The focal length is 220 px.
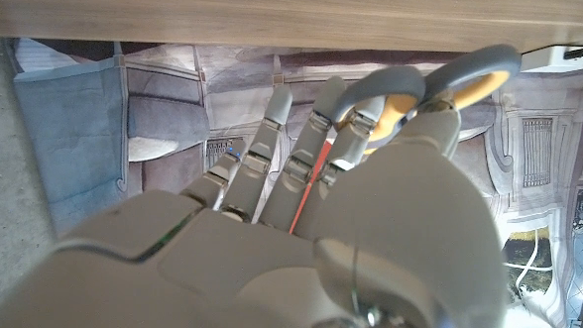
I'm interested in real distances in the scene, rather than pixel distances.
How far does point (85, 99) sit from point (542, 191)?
1.26 metres

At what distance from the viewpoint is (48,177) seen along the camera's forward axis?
54.8 cm

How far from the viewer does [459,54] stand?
59.5cm

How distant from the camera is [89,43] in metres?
0.51

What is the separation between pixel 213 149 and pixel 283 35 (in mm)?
306

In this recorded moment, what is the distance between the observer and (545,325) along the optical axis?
0.69 metres

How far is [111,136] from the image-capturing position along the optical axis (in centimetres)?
54.3

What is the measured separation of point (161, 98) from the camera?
535 millimetres

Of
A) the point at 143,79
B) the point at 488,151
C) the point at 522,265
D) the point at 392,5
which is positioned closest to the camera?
the point at 392,5

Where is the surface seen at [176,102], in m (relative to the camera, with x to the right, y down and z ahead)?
(-0.277, -0.137, 0.546)

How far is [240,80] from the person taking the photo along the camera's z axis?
1.842 feet

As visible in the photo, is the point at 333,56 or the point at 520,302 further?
the point at 520,302

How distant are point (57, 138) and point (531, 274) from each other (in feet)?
4.53

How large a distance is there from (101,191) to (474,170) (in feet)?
3.22

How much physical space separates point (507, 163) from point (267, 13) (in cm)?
73.2

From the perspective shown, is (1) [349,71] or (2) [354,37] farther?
(1) [349,71]

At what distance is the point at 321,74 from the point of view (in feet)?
1.82

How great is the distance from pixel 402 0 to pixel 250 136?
0.39 metres

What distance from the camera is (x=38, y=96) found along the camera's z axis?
0.52 meters

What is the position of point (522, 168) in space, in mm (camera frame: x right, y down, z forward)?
(668, 14, 625)

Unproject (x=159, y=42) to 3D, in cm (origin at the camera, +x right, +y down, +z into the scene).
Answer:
(-29.3, -24.9, 50.4)

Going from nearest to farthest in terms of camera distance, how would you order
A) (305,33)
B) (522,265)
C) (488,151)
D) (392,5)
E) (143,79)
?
(392,5) < (305,33) < (143,79) < (488,151) < (522,265)

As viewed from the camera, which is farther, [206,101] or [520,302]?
[520,302]
